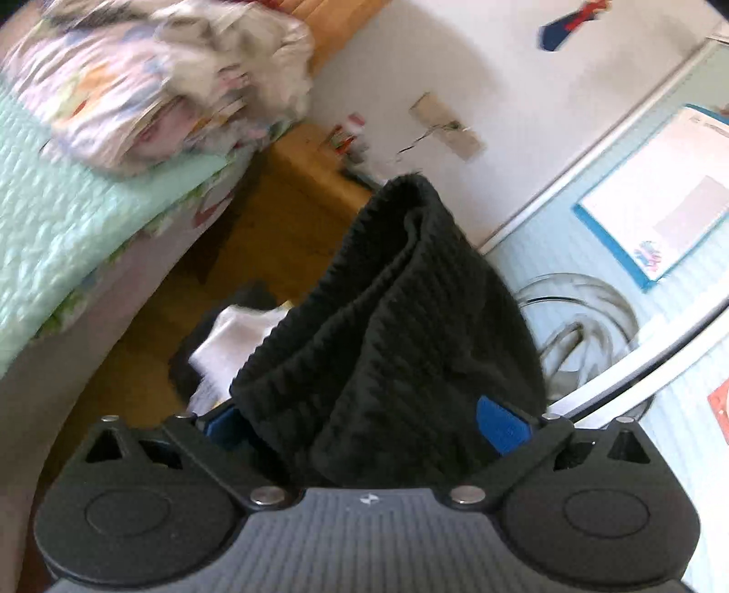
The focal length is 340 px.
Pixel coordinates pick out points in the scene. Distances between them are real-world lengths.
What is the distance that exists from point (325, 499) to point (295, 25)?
60.0cm

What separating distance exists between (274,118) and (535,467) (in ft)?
1.80

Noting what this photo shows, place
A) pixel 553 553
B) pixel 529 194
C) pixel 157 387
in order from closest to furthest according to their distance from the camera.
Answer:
pixel 553 553, pixel 157 387, pixel 529 194

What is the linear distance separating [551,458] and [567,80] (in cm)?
123.6

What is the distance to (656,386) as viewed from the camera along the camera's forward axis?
51.9cm

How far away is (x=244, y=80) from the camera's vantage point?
1.163 feet

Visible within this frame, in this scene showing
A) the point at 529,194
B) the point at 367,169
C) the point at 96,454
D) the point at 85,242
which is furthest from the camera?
the point at 529,194

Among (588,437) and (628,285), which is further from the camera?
(628,285)

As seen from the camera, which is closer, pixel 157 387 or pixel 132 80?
pixel 132 80

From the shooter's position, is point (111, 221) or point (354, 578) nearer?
point (354, 578)

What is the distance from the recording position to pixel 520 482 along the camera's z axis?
0.217 ft

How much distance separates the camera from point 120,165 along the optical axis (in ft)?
0.87

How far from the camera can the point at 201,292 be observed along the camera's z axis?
2.852ft

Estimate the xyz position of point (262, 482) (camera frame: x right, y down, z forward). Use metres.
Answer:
(-0.024, 0.037, 0.066)

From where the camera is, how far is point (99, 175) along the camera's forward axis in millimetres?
258

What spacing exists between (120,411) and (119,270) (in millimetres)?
405

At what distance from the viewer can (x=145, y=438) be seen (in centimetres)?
7.8

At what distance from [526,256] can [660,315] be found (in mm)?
548

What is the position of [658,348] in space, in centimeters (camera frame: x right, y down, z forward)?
(65.0, 7.6, 55.6)

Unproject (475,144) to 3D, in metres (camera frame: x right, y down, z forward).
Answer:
(0.352, -0.561, 0.990)

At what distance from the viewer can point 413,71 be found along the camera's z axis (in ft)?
2.72

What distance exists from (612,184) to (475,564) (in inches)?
48.68

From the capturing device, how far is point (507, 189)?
109.7 cm
